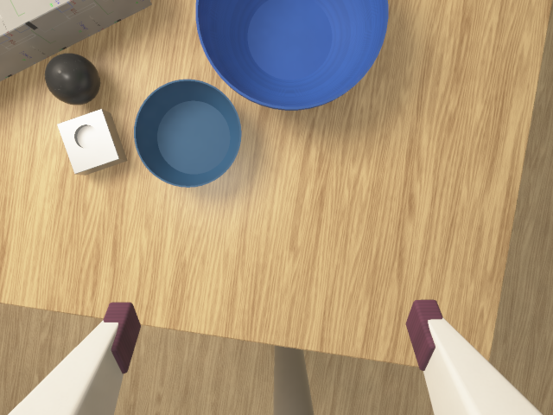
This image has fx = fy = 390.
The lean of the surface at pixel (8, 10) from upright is 90°.
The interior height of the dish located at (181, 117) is 3.2 centimetres.
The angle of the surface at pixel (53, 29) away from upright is 0°.
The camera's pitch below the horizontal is 88°.
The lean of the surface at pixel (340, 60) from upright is 51°.
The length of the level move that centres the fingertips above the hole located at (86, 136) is 24.6 centimetres.
